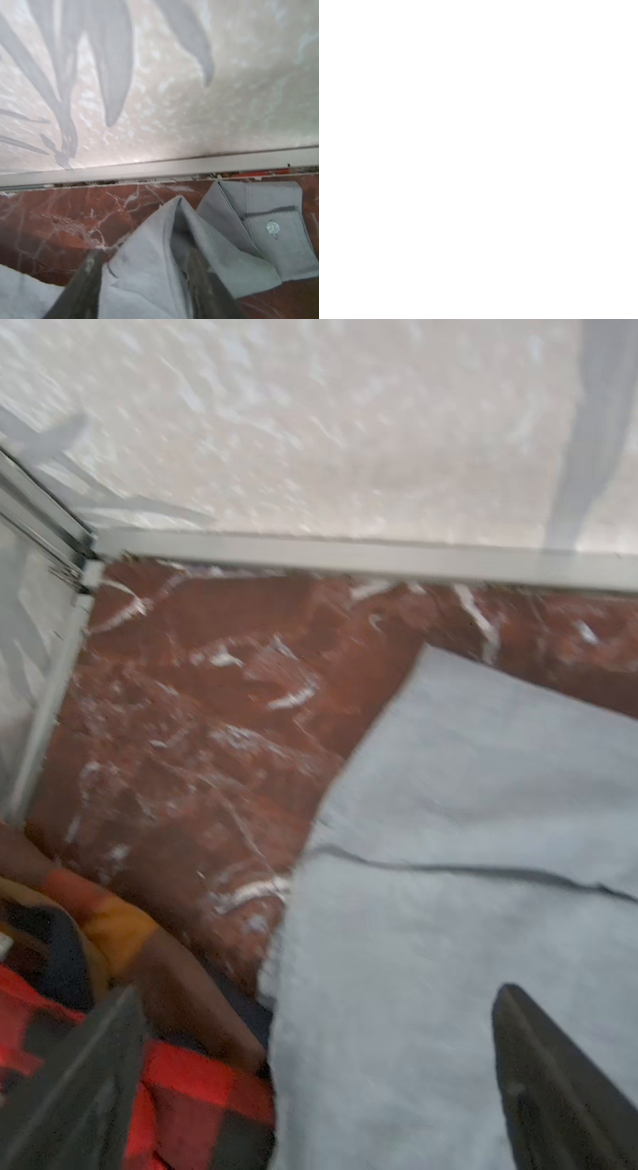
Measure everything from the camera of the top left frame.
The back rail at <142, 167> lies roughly 0.20 m from the fingertips.
